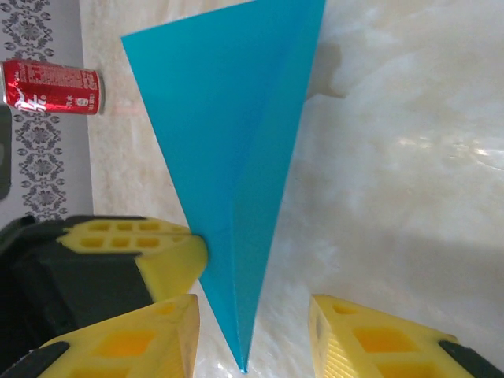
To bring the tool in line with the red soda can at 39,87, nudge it left.
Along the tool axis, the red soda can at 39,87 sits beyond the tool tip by 347 millimetres.
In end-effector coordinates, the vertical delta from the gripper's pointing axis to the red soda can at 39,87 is 23 millimetres up.
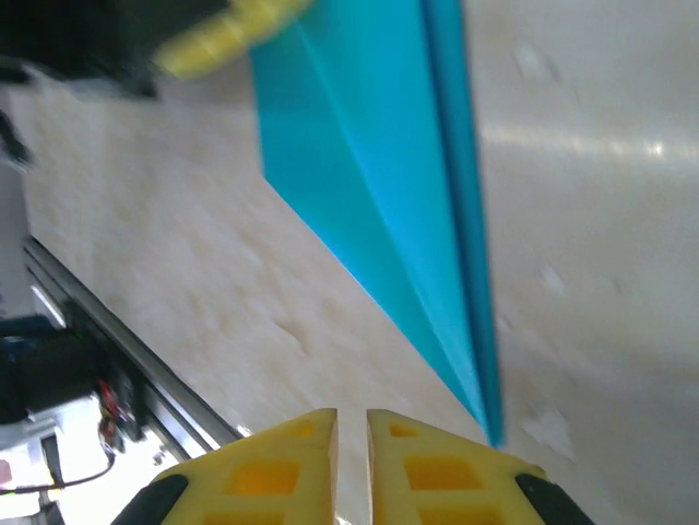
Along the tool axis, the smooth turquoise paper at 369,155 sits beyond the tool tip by 75 millimetres.
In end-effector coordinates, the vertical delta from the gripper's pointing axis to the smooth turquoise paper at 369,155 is 44 millimetres up.
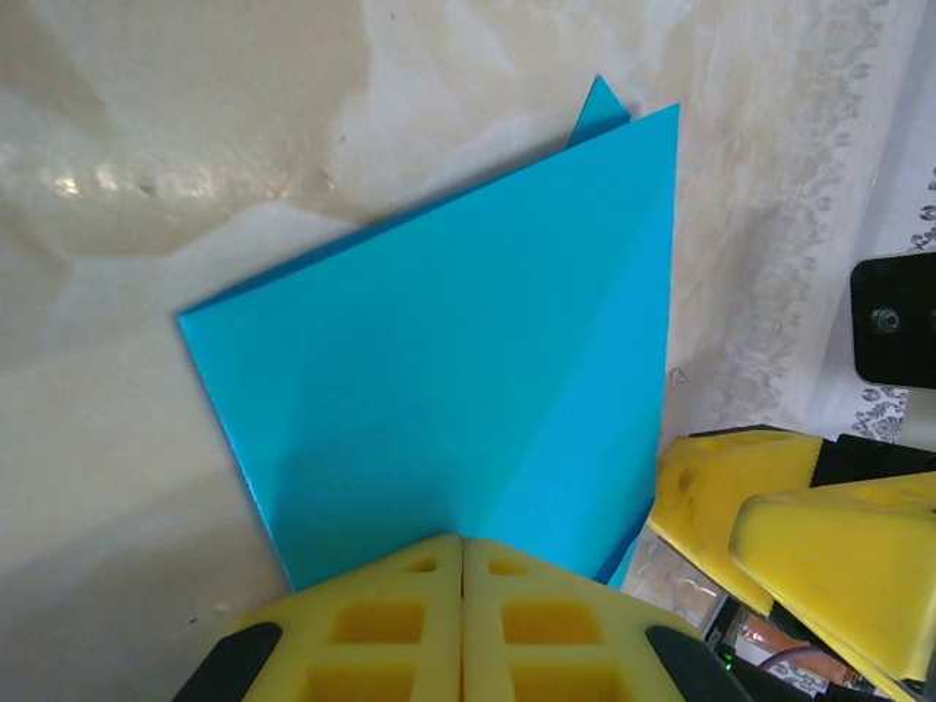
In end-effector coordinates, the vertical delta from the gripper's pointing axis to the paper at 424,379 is 34 millimetres up.
